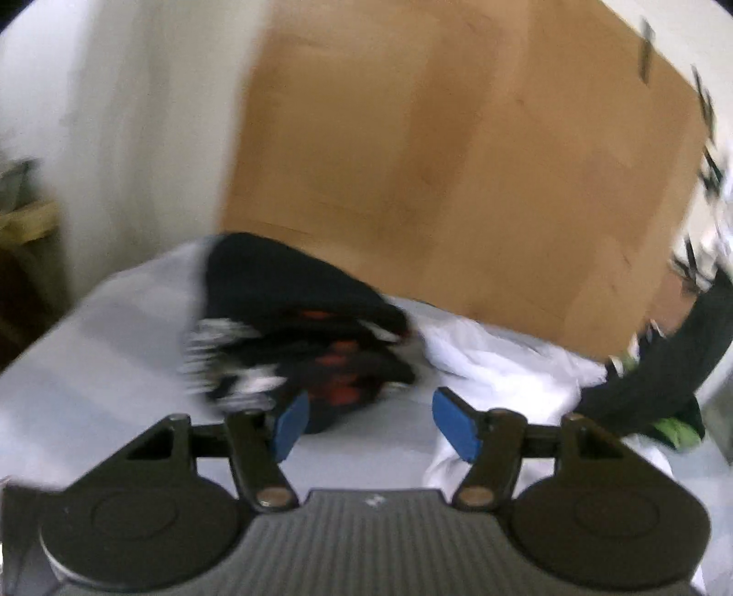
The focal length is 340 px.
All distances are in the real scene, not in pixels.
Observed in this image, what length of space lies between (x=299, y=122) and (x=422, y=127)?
159 mm

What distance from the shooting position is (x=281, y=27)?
1.053 ft

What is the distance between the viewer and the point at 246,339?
0.22 metres

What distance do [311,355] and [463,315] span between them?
0.34 meters

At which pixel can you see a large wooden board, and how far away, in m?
[458, 161], 0.410 m

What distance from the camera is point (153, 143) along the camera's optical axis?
0.40 m

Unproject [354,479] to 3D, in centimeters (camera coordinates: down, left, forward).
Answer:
(12.0, 1.3, 23.0)

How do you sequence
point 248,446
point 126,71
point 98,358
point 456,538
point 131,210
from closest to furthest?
point 456,538 < point 248,446 < point 98,358 < point 126,71 < point 131,210

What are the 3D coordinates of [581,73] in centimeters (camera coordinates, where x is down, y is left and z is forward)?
(-33.6, -29.1, 32.2)

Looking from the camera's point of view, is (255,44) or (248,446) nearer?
(248,446)

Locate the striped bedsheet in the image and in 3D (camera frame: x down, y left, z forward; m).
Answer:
[86, 367], at (0.045, 0.241, 0.212)

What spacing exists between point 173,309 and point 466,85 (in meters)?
0.44

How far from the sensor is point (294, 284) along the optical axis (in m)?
0.27

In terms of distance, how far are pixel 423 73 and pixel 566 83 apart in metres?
0.20

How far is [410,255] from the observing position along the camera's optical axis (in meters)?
0.48

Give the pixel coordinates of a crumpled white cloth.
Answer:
[500, 362]

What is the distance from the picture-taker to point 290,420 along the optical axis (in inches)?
4.22

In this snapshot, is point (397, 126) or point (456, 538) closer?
point (456, 538)

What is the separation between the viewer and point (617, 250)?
448mm

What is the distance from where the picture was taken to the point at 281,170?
0.42 m
